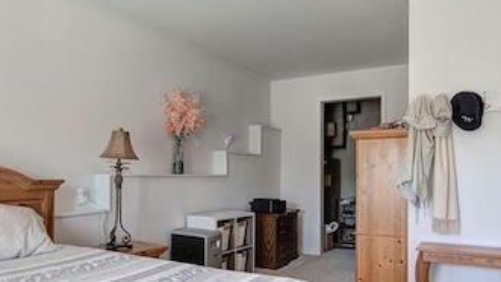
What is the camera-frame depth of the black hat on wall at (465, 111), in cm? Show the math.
Edge pixels: (467, 90), (467, 131)
Actual span across the view ≈ 27.8 cm
Apparent span = 131 - 90 = 41 px
Focal length ≈ 400 px
Depth = focal length · actual span / apparent span = 400 · 27.8 / 41 = 271.2 cm
